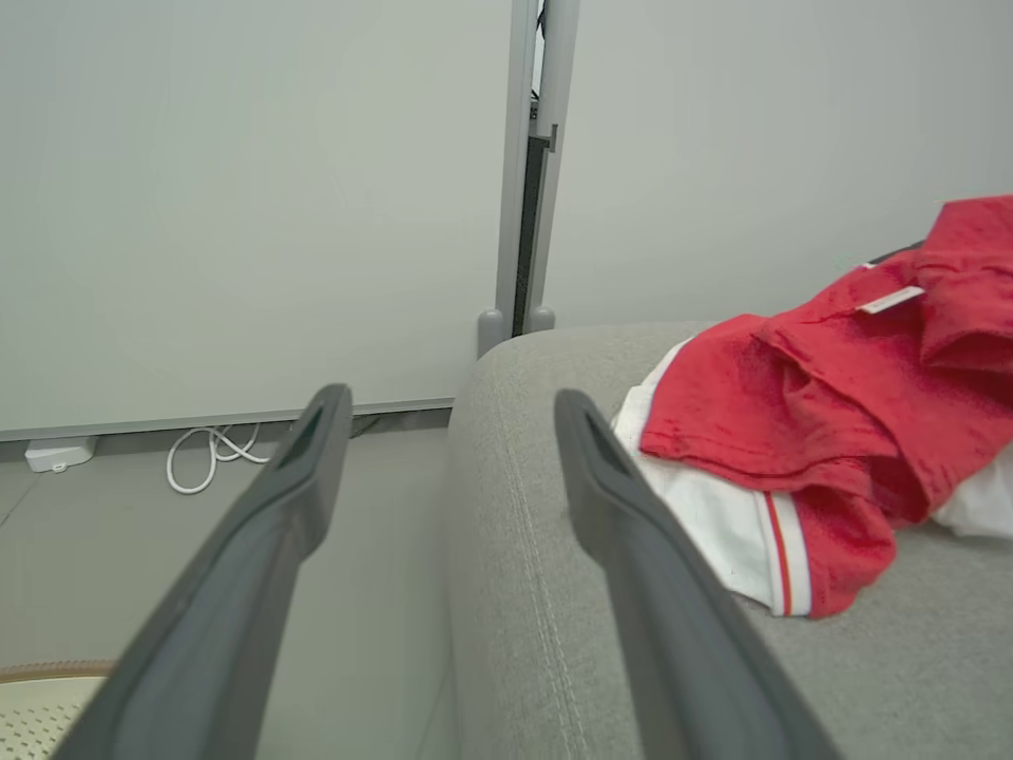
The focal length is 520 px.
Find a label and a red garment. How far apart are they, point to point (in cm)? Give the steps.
Label: pixel (909, 291), depth ≈ 24.4 cm
Red garment: pixel (838, 404), depth ≈ 25.5 cm
Gap in the image plane ≈ 6.3 cm
Depth gap = 25.5 - 24.4 = 1.1 cm
Straight-line distance = sqrt(gap in the image plane^2 + depth gap^2) = sqrt(6.3^2 + 1.1^2) = 6.4 cm
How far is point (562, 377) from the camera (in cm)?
43.4
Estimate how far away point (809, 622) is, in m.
0.240
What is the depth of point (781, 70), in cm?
63.7
